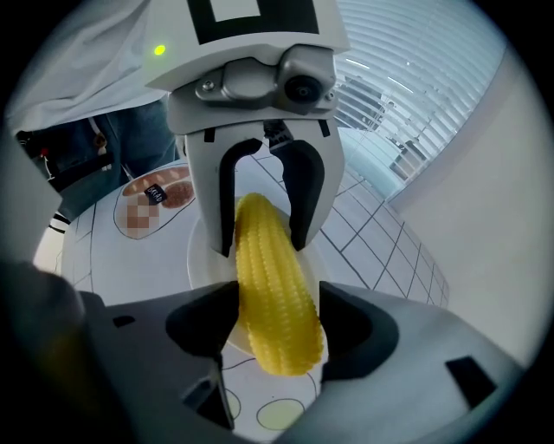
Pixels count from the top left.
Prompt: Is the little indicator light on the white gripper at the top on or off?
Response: On, lit up

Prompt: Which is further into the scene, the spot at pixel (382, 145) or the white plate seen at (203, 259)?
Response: Farther: the spot at pixel (382, 145)

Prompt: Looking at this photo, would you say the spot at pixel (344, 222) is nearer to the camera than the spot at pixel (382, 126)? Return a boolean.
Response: True

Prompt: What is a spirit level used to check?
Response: A spirit level is used to check whether a surface is perfectly horizontal or vertical.

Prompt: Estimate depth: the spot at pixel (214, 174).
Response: The depth is 92 millimeters.

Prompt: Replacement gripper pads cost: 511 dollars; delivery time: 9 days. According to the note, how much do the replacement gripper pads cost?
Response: The replacement gripper pads cost 511 dollars.

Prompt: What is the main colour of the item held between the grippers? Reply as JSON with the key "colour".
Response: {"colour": "yellow"}

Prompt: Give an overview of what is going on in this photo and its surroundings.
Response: Two robot grippers meet over a table, with a corn cob held between them above a white plate. The table covering has printed line drawings and a grid pattern. Someone in a light top and dark trousers stands to the left, and there are slatted blinds at the upper right.

